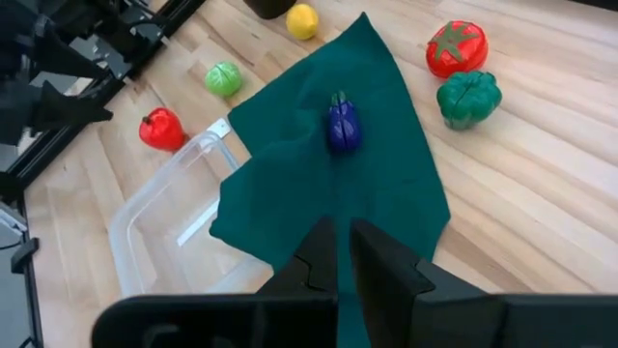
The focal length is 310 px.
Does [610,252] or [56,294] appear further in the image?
[56,294]

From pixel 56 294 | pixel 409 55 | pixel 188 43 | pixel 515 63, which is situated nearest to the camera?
pixel 515 63

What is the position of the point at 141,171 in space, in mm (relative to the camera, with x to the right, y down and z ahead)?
(-256, -9, 487)

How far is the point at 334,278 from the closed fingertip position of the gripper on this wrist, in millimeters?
44

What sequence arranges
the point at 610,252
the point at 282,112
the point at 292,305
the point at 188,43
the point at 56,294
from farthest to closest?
the point at 188,43 > the point at 56,294 > the point at 282,112 > the point at 610,252 > the point at 292,305

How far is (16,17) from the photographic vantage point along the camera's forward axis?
311mm

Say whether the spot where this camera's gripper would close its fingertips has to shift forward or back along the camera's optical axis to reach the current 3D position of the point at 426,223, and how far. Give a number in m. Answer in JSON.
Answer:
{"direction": "forward", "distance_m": 0.169}

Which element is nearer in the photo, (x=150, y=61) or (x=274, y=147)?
(x=274, y=147)

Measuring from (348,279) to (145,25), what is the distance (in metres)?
0.704

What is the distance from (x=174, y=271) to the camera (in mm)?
381

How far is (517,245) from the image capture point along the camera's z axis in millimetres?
248

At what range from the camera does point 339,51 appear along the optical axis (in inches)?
15.80

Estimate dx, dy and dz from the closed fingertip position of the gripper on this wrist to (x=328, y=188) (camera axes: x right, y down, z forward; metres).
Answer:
(0.011, -0.008, 0.199)

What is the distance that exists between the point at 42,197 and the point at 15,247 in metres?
0.095

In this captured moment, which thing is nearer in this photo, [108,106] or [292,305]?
[292,305]

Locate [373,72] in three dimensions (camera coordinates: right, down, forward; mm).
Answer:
(78, -122, 368)

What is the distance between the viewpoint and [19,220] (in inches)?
22.24

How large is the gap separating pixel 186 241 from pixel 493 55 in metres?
0.404

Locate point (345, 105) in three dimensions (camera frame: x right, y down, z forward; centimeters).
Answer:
(4.2, -7.7, 33.9)

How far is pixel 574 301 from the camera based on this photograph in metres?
0.037

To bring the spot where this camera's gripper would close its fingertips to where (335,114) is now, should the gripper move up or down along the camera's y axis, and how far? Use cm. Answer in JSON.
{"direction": "up", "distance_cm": 8.6}

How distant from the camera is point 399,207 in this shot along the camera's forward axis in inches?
11.61

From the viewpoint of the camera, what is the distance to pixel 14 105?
27.3 centimetres

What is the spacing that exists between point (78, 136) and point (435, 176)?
0.660 meters

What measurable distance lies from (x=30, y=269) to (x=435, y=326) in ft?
2.195

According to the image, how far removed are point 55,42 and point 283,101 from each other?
0.272m

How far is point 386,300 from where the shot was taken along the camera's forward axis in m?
0.068
